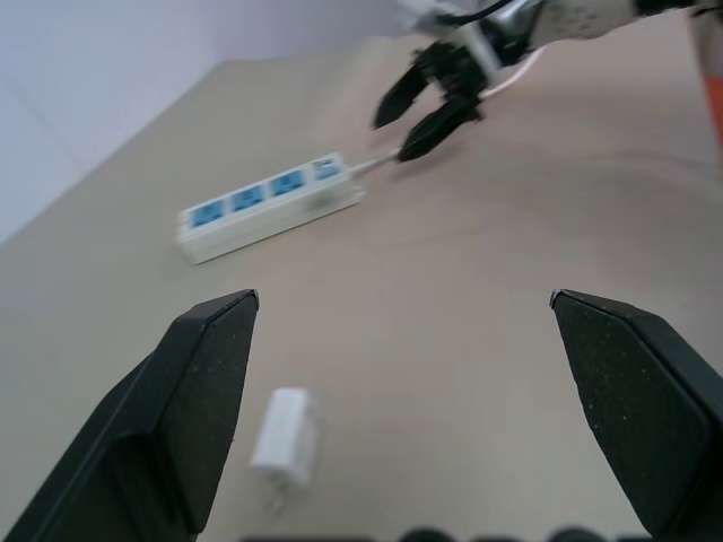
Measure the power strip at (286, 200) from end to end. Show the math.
Actual span: about 17.6 cm
Endpoints: (177, 242), (354, 175)
Span in pixels = sqrt((354 - 177)^2 + (242 - 175)^2) = 189 px
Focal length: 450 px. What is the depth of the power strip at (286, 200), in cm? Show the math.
Distance = focal length * actual span / span in pixels = 450 * 17.6 / 189 = 41.9 cm
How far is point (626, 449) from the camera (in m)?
0.076
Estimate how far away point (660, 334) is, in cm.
7.2
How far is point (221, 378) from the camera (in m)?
0.080
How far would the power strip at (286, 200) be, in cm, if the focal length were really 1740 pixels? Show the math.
Distance = focal length * actual span / span in pixels = 1740 * 17.6 / 189 = 162.0 cm
